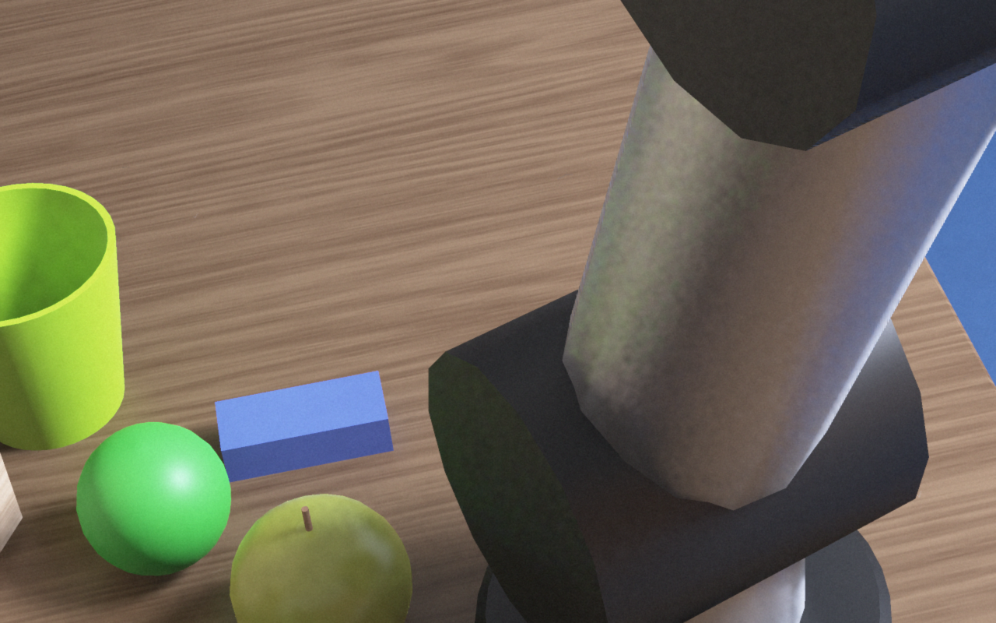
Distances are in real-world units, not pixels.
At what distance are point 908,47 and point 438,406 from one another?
33.5 cm

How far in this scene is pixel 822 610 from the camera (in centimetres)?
75.1

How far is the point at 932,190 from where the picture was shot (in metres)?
0.506

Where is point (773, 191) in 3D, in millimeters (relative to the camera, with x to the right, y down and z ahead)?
(62, -27, 501)

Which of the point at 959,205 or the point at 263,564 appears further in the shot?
the point at 959,205

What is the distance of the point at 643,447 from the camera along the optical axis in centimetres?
62.9

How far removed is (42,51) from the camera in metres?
1.093

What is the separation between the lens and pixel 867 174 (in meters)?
0.489

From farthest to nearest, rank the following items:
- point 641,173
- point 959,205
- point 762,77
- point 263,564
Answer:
1. point 959,205
2. point 263,564
3. point 641,173
4. point 762,77

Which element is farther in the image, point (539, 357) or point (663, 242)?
point (539, 357)

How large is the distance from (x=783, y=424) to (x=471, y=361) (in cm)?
10.4

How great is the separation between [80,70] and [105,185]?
9.3 centimetres

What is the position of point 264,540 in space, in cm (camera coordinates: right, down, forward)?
(-8.0, 7.9, 76.9)

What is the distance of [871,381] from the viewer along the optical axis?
668mm

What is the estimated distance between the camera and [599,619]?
0.653 meters

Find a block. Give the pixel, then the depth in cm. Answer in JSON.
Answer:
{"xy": [303, 426], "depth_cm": 86.2}

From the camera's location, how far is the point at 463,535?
0.837 metres

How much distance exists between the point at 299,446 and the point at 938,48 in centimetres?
49.6
